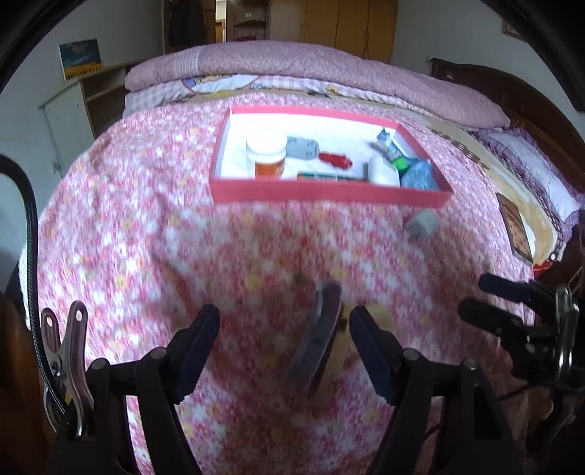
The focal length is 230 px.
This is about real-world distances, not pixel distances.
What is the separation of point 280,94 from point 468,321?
767 mm

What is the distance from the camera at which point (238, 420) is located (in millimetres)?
114

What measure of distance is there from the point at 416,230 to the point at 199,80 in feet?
2.617

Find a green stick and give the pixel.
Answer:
[331,176]

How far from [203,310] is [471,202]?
38.2cm

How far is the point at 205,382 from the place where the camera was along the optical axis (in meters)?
0.125

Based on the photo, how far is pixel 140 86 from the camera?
52.8cm

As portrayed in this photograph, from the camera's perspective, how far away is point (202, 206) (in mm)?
204

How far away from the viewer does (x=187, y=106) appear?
39.7 cm

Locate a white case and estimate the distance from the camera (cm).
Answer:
(381, 170), 22.3 cm

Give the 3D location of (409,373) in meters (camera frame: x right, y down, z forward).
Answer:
(0.045, 0.044, 0.061)

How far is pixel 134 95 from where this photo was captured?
0.549 meters

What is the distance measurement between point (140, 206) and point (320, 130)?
267 mm

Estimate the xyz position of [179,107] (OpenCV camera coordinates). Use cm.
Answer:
(-23.3, -32.1, 39.3)

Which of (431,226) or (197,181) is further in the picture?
(197,181)

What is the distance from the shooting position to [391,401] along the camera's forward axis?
0.193ft

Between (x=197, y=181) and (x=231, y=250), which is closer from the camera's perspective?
(x=231, y=250)

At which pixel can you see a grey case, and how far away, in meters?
(301, 146), 0.256 meters

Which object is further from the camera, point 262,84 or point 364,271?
point 262,84

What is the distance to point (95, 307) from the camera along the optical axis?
13.7 centimetres

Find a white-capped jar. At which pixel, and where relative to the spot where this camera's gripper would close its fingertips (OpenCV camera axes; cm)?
(266, 153), offset (-1.5, -12.5, 6.6)
